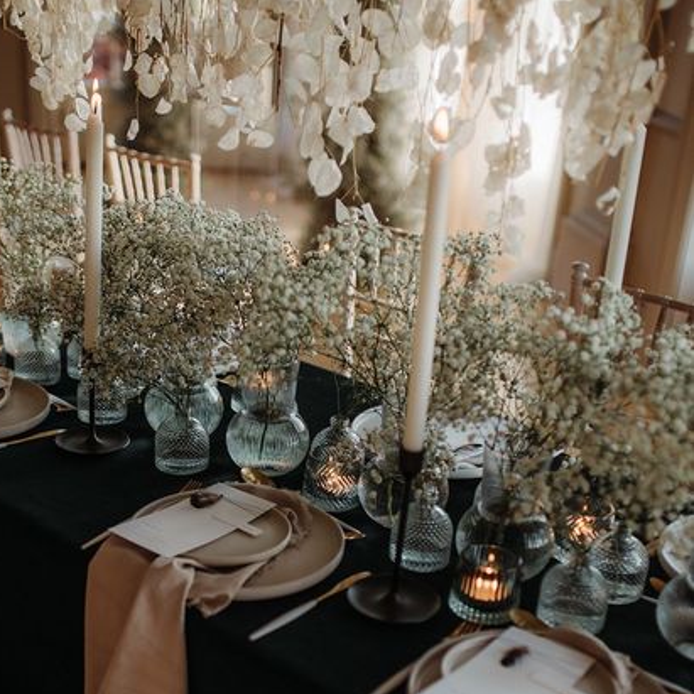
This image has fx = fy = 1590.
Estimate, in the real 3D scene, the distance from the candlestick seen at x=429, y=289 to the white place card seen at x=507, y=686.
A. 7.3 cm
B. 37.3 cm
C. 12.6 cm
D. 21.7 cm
B
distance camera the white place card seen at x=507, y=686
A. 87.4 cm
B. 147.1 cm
B
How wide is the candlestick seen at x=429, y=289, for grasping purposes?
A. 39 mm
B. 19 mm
B
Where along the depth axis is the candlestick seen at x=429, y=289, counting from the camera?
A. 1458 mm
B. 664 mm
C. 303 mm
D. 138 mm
A
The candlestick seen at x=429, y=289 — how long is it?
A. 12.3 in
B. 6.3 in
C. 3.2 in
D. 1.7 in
A
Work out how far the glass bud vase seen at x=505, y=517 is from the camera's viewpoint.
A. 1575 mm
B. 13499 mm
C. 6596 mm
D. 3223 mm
A
